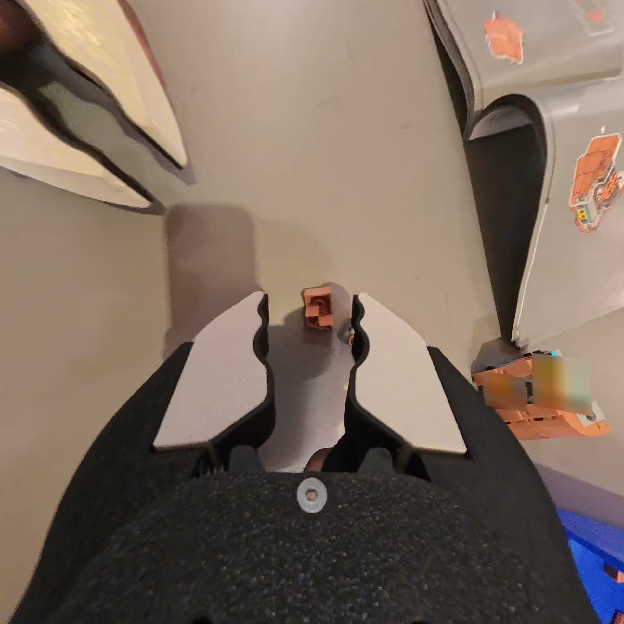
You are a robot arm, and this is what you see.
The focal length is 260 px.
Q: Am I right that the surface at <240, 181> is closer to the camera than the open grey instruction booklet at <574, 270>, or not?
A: yes
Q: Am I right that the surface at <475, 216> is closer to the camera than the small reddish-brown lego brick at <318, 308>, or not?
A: no
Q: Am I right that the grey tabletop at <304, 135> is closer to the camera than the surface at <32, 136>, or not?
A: no
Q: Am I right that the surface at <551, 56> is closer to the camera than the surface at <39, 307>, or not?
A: no
